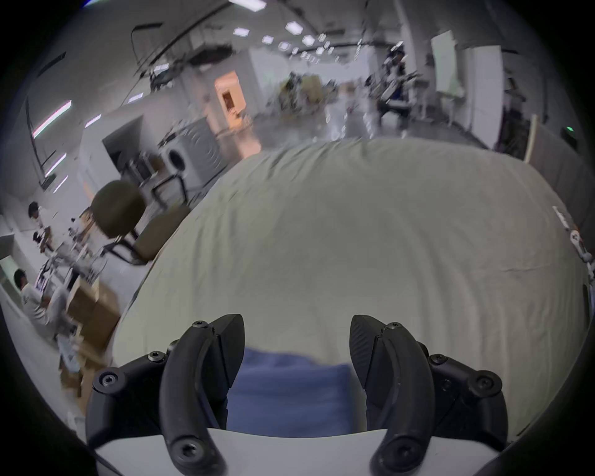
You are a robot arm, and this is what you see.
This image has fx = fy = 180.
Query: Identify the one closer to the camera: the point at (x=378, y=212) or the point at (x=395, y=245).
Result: The point at (x=395, y=245) is the nearer one.
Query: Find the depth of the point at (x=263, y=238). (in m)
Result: Somewhere near 0.434 meters.
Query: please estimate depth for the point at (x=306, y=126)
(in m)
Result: That's 3.148 meters.
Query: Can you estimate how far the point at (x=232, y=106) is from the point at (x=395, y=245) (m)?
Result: About 7.824 meters apart.
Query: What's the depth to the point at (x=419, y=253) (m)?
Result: Looks like 0.305 meters.
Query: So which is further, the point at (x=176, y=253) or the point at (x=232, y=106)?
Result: It would be the point at (x=232, y=106).
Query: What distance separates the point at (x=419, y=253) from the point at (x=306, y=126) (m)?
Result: Around 3.677 meters, point to point.
